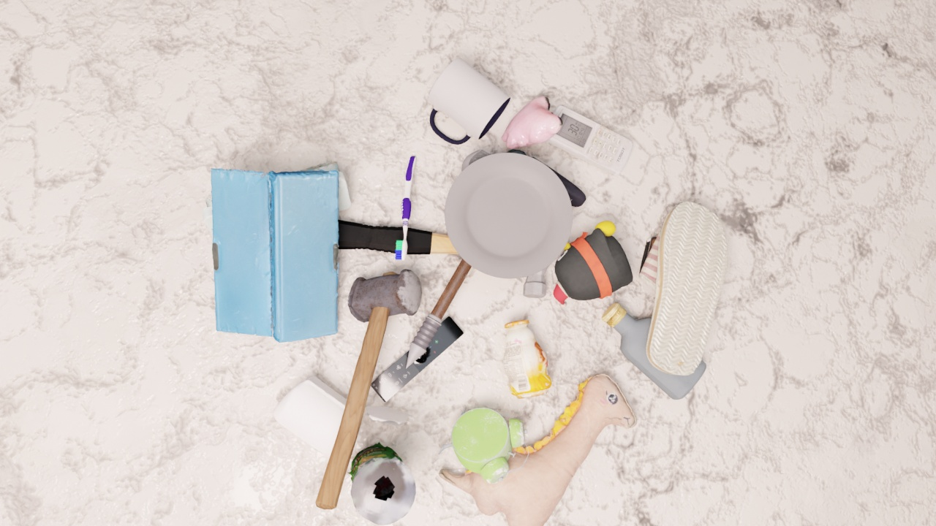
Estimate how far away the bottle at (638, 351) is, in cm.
99.0
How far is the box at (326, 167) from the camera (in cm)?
96.0
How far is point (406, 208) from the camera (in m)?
0.962
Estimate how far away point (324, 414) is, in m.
0.858
